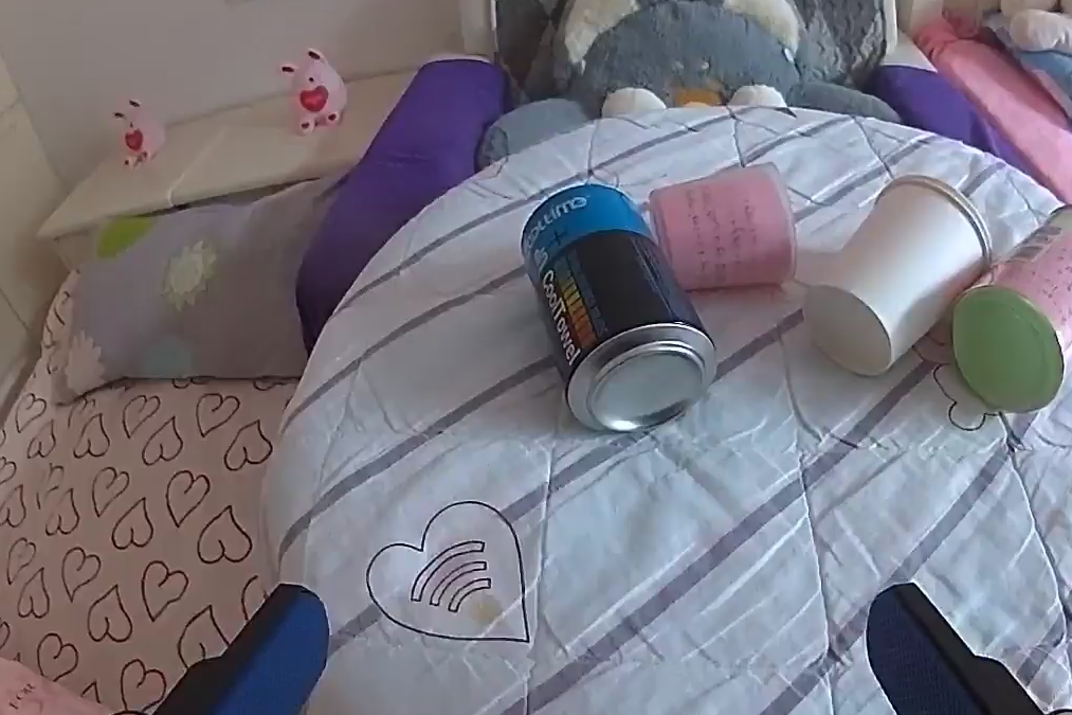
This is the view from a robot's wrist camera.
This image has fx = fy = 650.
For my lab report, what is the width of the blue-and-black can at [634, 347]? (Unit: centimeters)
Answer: approximately 5.8 centimeters
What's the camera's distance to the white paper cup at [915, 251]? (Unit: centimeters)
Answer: approximately 28.0 centimeters
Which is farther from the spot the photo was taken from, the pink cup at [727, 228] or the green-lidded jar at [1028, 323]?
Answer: the pink cup
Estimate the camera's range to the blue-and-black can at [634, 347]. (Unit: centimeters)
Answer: approximately 25.2 centimeters
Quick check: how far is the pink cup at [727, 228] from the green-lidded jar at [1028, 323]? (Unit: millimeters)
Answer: approximately 154 millimeters
